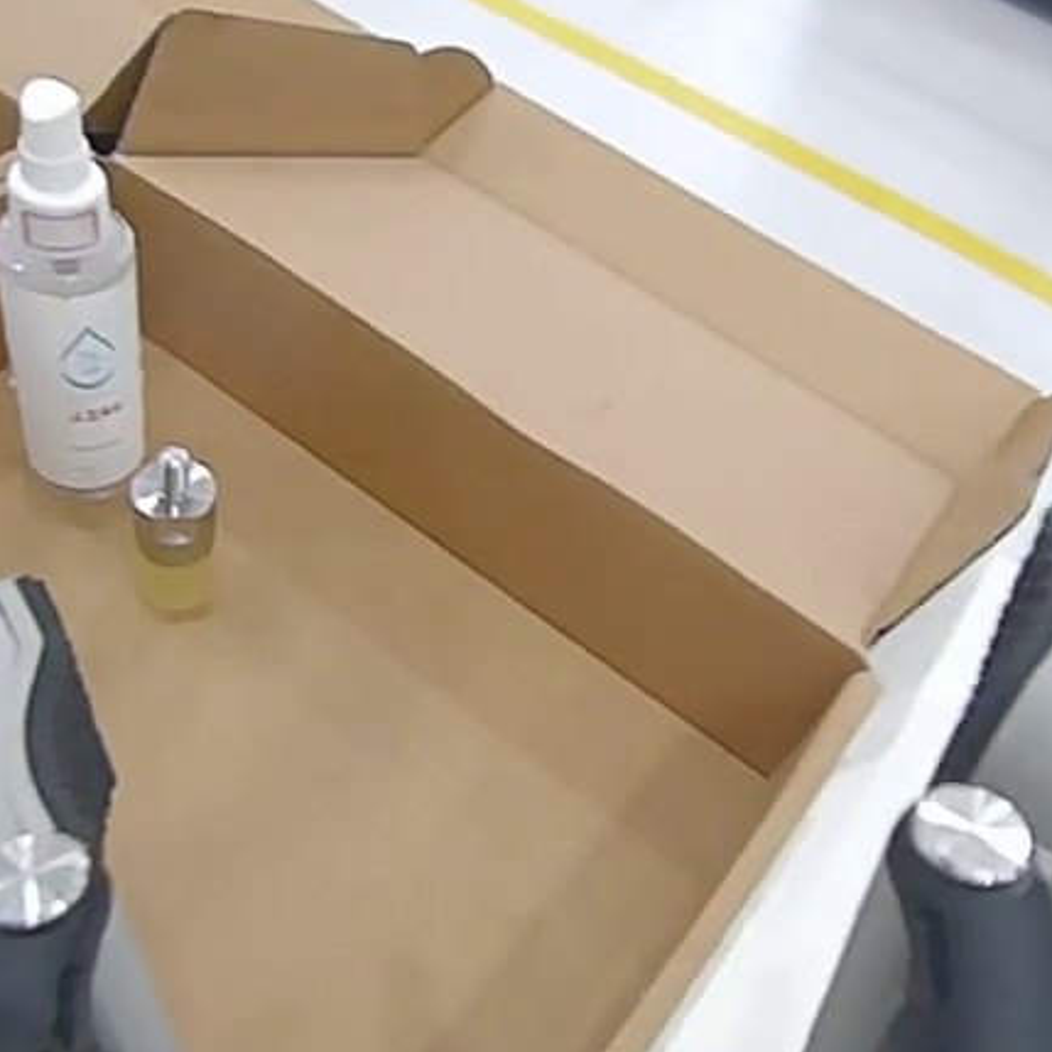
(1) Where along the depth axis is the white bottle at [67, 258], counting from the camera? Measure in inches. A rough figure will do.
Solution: 13 in.
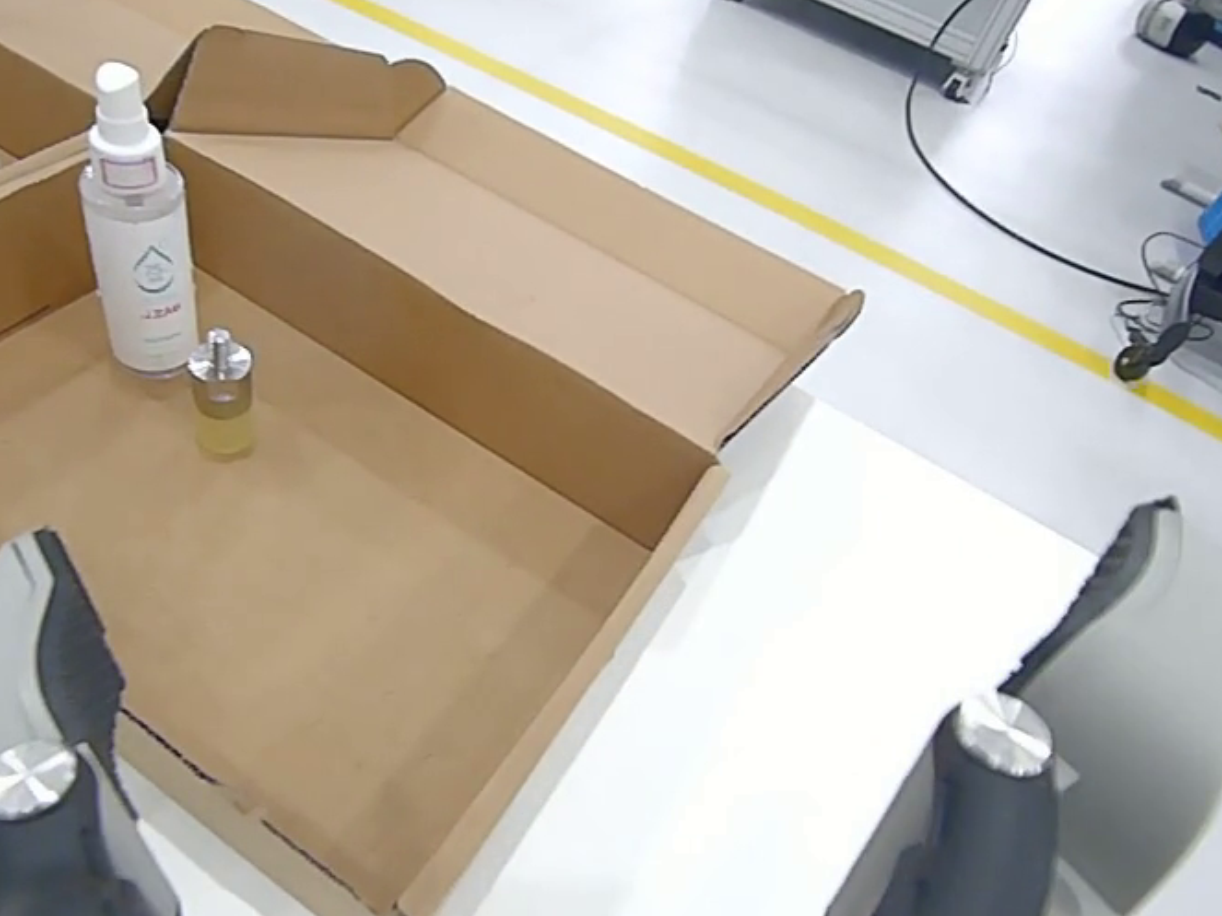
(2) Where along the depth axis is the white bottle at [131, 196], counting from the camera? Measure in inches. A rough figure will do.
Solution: 14 in.
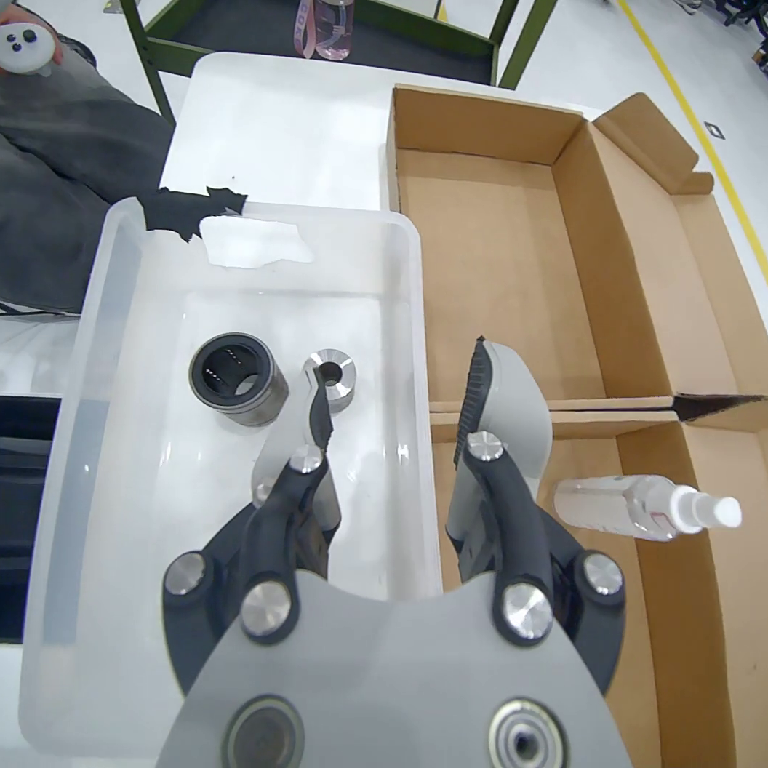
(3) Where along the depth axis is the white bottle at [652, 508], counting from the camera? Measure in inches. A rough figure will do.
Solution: 8 in.
